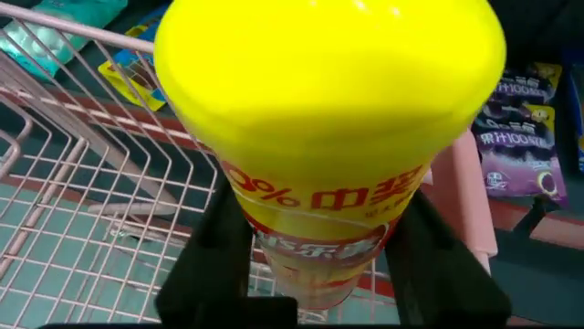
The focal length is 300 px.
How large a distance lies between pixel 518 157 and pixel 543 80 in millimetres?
167

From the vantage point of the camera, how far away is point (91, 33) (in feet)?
0.604

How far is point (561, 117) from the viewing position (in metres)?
0.428

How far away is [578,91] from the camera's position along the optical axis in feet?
1.392

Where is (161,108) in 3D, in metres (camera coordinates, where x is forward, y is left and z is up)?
(0.420, 0.183, 0.088)

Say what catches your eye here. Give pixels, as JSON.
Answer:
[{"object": "canister", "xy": [328, 119]}]

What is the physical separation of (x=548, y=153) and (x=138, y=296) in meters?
0.938

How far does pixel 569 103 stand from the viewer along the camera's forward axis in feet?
1.402

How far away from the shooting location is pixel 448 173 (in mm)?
153

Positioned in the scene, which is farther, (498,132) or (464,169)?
(498,132)

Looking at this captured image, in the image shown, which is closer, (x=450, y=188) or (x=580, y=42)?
(x=450, y=188)

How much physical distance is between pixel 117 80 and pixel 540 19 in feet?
2.117

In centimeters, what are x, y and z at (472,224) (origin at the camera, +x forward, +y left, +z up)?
(13.2, -8.1, -2.4)

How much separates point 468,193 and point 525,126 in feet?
1.261

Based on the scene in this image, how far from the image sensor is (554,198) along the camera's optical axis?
0.365 metres

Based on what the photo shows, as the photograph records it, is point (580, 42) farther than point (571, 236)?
Yes

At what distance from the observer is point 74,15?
488 millimetres

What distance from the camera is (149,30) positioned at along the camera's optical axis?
0.468m
